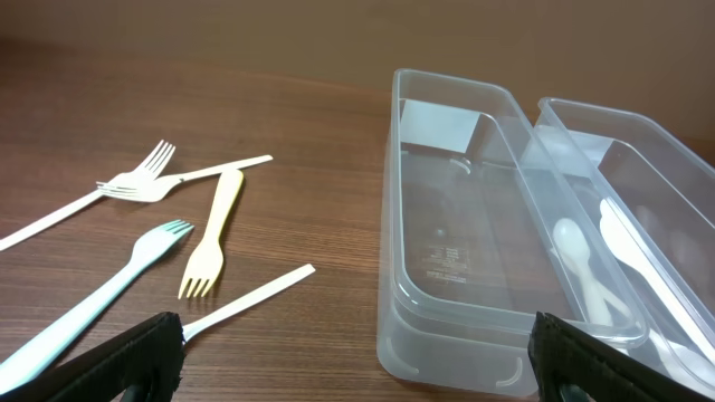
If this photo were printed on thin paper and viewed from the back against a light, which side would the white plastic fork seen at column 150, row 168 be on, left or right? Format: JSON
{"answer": "right"}

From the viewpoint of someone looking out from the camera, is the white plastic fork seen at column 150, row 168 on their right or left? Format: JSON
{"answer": "left"}

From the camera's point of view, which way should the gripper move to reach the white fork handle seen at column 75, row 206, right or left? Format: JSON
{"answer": "left"}

